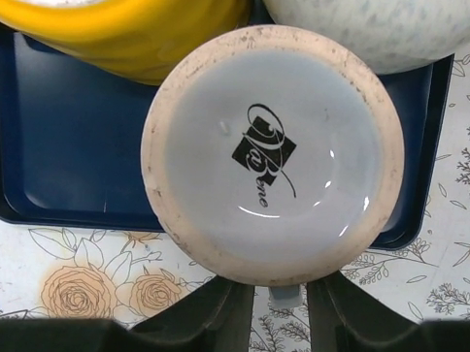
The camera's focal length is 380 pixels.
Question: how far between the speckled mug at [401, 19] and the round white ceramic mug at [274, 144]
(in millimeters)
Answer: It comes to 49 mm.

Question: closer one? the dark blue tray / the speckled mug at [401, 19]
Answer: Pretty sure it's the speckled mug.

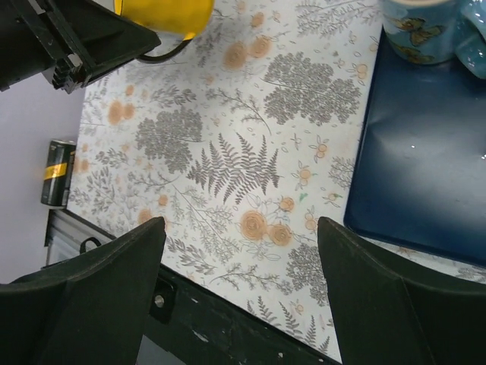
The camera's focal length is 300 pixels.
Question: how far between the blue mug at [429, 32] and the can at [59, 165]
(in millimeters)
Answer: It comes to 673 mm.

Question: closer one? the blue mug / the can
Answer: Pretty sure it's the blue mug.

